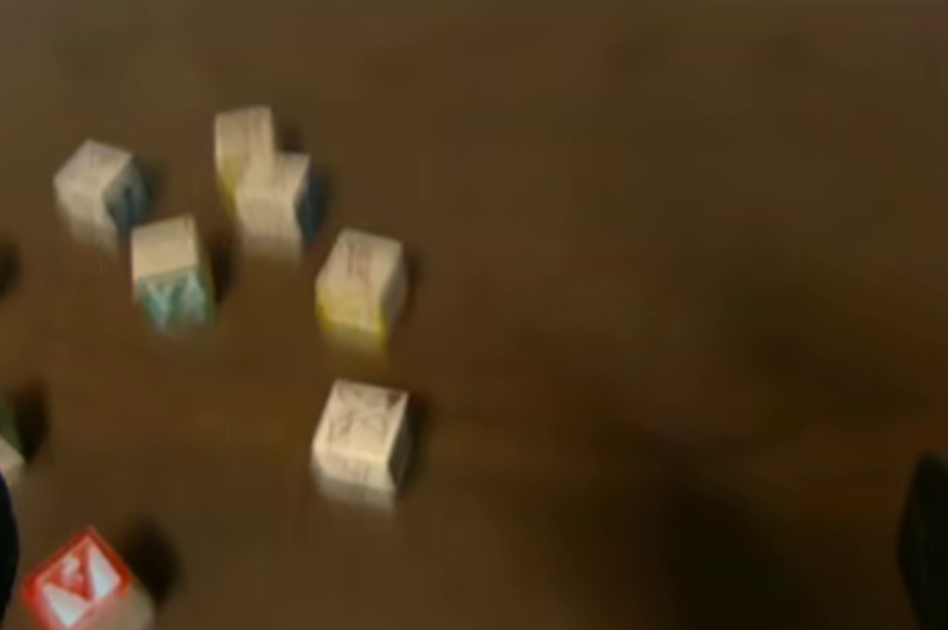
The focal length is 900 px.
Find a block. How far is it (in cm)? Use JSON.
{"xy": [175, 288], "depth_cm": 39.2}
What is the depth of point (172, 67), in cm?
53.8
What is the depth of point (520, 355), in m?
0.387
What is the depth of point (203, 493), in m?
0.358
